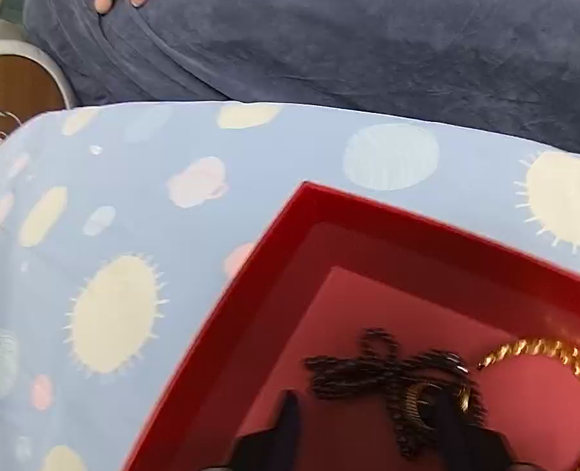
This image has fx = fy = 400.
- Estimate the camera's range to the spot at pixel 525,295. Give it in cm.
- about 11.3 cm
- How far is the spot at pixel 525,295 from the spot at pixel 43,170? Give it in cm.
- about 36.1 cm
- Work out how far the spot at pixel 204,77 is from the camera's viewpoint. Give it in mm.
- about 724 mm
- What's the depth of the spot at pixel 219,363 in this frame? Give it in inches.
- about 4.6 in
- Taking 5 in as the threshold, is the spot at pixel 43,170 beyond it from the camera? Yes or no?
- yes
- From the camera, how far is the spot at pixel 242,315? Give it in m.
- about 0.122 m
